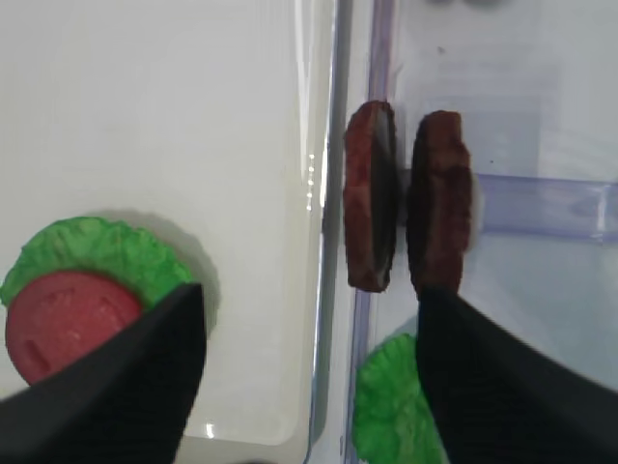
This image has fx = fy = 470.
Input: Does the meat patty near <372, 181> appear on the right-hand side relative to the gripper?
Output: Yes
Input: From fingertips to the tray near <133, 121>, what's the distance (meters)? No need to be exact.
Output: About 0.21 meters
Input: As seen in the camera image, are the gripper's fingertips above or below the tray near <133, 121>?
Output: Below
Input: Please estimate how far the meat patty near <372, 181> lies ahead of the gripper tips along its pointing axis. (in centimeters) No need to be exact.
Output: About 8 centimeters
